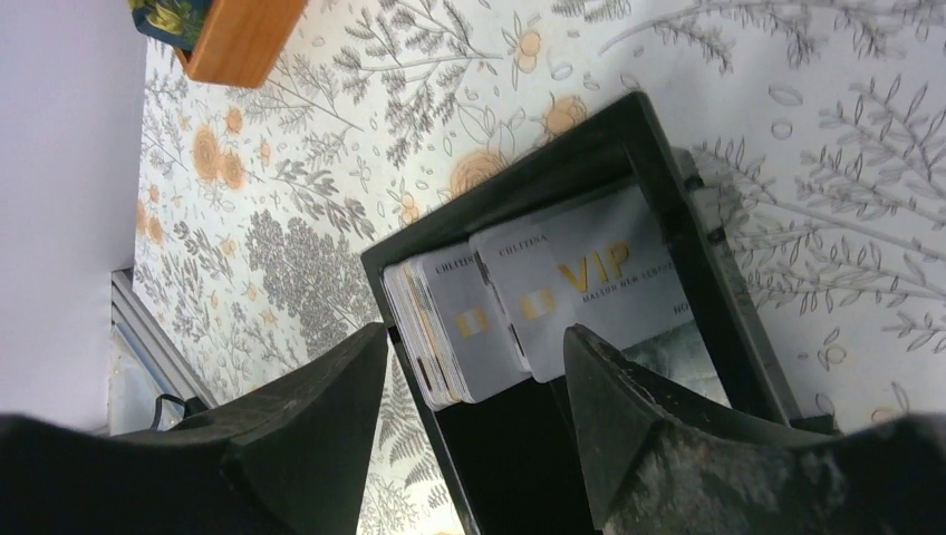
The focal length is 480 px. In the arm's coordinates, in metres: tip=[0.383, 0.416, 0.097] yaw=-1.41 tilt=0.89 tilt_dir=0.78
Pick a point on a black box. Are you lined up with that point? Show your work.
Black box: pixel (619, 147)
Where the gripper would land if lowered vertically: (508, 317)
Gap right in the image ≈ 0.039 m
Gap up in the image ≈ 0.054 m
Image right, in the arm's axes = (cos(yaw), sin(yaw)) = (cos(-1.41), sin(-1.41)) = (0.160, -0.987)
Image up, in the arm's axes = (-sin(yaw), cos(yaw)) = (0.987, 0.160)
Move = gap right · image right + gap up · image up = 0.039 · (0.160, -0.987) + 0.054 · (0.987, 0.160) = (0.060, -0.030) m
Goal = tip + move = (0.383, 0.416) + (0.060, -0.030) = (0.443, 0.386) m
Distance to move = √(0.060² + (-0.030)²) = 0.067 m
Lined up (within 0.02 m)? 0.067 ≥ 0.02, so no
